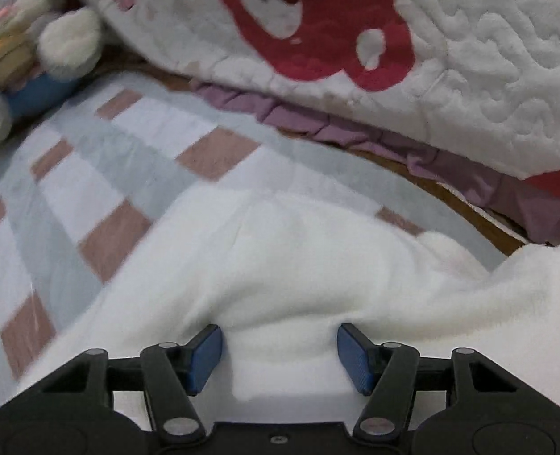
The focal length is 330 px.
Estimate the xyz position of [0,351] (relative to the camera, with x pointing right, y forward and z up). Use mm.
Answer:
(-278, 226, -115)

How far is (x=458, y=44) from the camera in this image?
0.182 metres

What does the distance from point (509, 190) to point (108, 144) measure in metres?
0.440

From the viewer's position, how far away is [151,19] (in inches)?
16.21

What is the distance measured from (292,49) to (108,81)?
0.389 meters

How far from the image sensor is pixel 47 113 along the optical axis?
49.9cm

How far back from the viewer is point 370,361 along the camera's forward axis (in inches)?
3.80

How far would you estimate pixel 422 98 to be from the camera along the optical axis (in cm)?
23.2

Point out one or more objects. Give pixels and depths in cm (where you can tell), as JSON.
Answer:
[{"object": "purple frill", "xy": [325, 124], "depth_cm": 32.2}, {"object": "plush rabbit", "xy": [22, 35]}]

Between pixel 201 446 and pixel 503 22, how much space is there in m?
0.251

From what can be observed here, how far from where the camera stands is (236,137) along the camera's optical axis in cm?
34.3

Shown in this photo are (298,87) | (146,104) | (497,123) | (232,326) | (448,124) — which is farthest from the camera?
(146,104)

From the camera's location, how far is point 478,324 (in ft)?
0.419

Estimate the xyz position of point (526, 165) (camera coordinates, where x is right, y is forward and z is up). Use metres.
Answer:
(0.183, 0.196, 0.051)

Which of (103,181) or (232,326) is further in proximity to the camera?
(103,181)

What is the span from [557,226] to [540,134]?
0.081 m

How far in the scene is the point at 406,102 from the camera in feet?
0.804

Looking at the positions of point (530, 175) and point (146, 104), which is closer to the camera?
point (530, 175)
